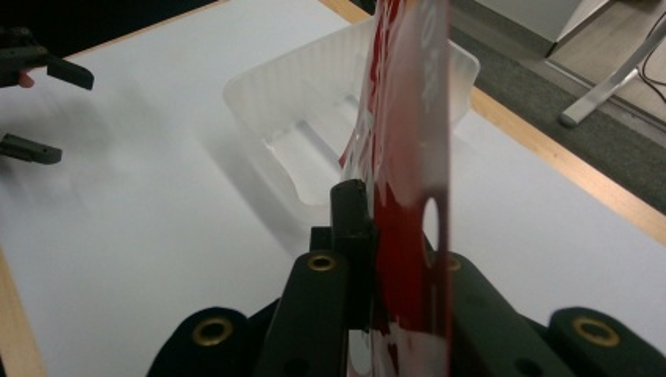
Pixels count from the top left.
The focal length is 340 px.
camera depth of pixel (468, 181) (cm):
37.5
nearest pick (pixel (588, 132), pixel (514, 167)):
pixel (514, 167)
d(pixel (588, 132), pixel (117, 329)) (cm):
157.0
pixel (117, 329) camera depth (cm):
28.5
